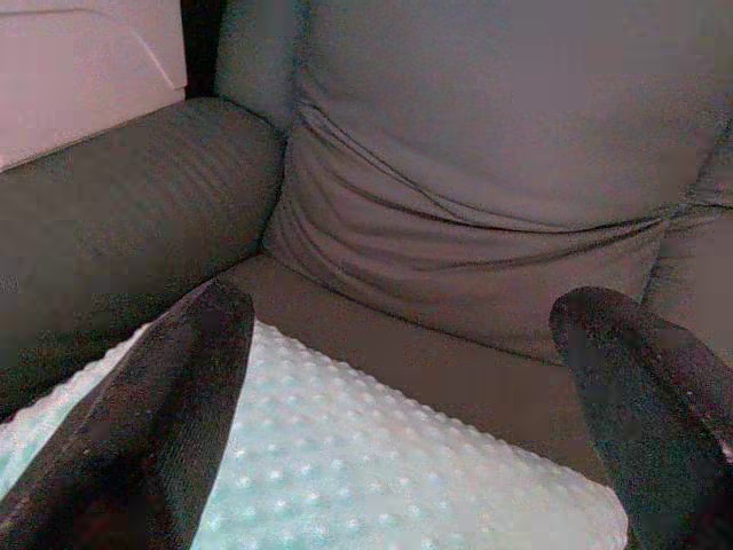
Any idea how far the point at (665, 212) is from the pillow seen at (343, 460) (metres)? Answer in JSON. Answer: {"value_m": 0.473}
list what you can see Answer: A couch, a pale bumpy fabric item, a whitish-pink object at the upper left, and two dark gripper fingers.
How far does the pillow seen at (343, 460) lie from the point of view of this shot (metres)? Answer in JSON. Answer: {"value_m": 0.307}
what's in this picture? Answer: A dark grey upholstered couch corner with a pale mint, bumpy-textured item on the seat, seen between two dark gripper fingers.
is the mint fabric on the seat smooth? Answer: No, it's covered in raised bumps.
